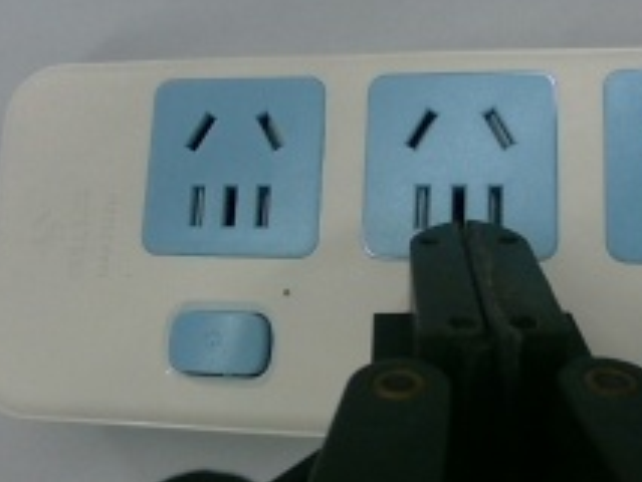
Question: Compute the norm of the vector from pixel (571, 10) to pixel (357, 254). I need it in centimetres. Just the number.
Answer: 8.2

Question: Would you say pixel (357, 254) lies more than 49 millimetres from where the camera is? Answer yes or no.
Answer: Yes

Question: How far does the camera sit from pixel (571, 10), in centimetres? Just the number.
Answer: 14.6

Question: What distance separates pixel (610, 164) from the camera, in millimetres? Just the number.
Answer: 107

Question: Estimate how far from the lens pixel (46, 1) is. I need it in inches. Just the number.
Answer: 7.1

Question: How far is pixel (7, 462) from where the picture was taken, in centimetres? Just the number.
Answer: 16.2

